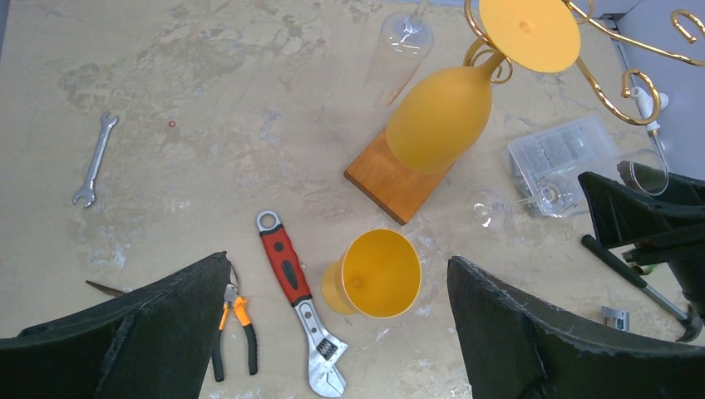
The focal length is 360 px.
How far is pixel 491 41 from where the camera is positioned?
214mm

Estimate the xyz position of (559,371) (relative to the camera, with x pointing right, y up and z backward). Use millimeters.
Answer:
(38, -32, -67)

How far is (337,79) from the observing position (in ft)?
1.947

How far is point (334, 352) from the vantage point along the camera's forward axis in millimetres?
453

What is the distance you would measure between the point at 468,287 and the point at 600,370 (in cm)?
6.4

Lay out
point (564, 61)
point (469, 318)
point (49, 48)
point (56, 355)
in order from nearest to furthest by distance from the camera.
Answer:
1. point (56, 355)
2. point (469, 318)
3. point (564, 61)
4. point (49, 48)

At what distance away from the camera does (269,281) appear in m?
0.474

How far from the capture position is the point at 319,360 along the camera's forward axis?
448 millimetres

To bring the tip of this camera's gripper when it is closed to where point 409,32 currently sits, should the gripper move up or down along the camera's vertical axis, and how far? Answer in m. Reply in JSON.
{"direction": "up", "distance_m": 0.197}

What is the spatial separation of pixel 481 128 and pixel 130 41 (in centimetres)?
53.0

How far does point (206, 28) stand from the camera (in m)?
0.566

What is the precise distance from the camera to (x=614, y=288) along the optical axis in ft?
1.957

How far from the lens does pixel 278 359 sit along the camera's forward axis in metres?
0.449

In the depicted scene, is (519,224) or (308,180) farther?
(519,224)

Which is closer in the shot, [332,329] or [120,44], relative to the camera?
[332,329]

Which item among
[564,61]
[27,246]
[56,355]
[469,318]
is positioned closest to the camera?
[56,355]

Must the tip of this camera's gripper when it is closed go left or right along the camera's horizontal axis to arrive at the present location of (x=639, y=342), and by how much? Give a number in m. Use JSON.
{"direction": "right", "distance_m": 0.059}

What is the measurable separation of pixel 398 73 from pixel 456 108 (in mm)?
128

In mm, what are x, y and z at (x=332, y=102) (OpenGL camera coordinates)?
(-42, 162, -578)

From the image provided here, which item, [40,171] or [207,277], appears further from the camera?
[40,171]

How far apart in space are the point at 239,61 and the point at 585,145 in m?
0.608

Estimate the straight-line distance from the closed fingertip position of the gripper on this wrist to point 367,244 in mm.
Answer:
230

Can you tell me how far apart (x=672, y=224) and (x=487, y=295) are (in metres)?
0.296

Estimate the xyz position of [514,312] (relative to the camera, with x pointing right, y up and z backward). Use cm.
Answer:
(3.8, -2.7, -8.7)

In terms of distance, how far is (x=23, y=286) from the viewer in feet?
1.350

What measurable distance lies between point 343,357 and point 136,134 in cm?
41.5

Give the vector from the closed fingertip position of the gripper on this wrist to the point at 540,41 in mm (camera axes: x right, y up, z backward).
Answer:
(125, 128, -79)
